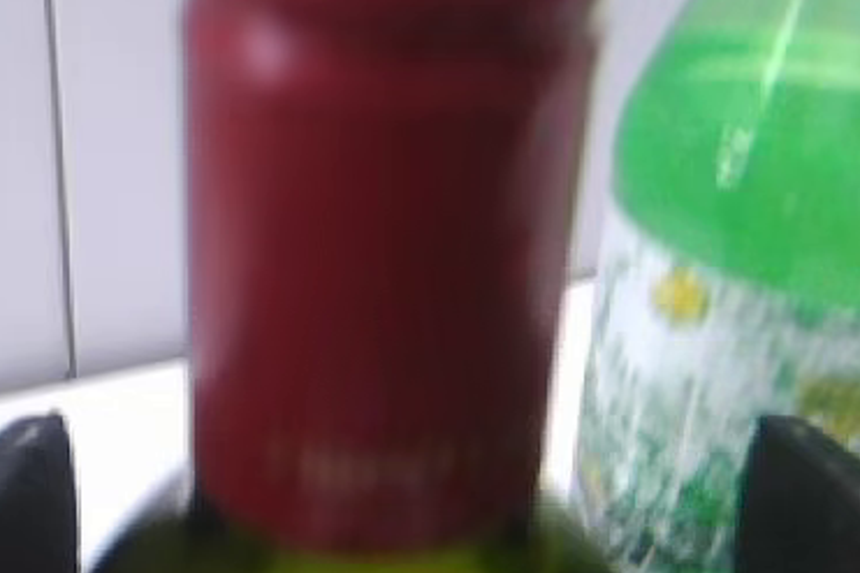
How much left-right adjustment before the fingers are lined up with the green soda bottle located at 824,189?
58 mm right.

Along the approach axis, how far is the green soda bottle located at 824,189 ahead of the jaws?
47 mm.

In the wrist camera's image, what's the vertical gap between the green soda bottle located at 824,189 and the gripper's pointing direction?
18 mm up.

